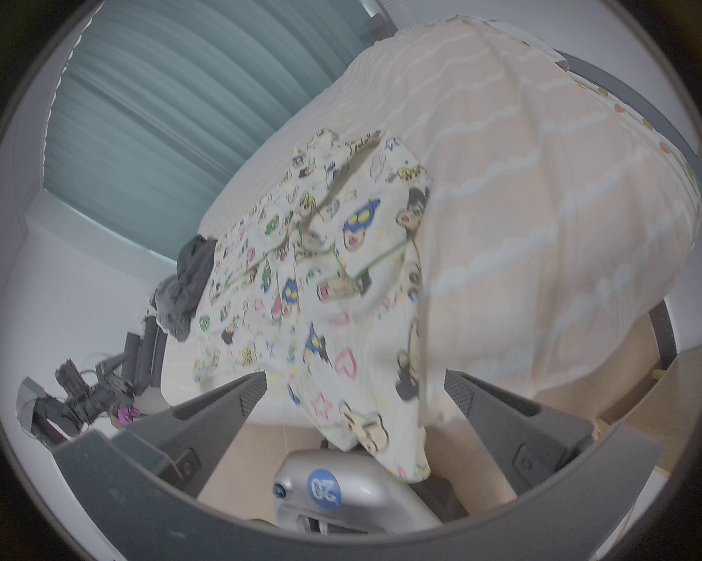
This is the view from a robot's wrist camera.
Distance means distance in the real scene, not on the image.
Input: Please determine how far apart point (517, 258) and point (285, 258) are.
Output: 28 centimeters
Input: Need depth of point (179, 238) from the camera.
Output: 176 centimeters
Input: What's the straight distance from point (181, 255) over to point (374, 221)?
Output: 86 centimeters
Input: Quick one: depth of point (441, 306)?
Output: 14 centimeters
